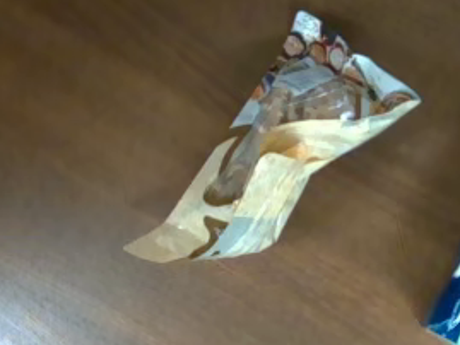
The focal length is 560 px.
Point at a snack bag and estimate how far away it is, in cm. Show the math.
Location: (327, 101)
Opposite edges: (210, 257), (360, 55)
Span in the image = √((360 − 210)² + (257 − 55)²) = 252 px
Actual span ≈ 16.7 cm
Depth = focal length × actual span / span in the image = 560 × 16.7 / 252 = 37.1 cm
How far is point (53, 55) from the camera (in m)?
0.45
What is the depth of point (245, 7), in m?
0.44
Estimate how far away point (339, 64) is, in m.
0.39
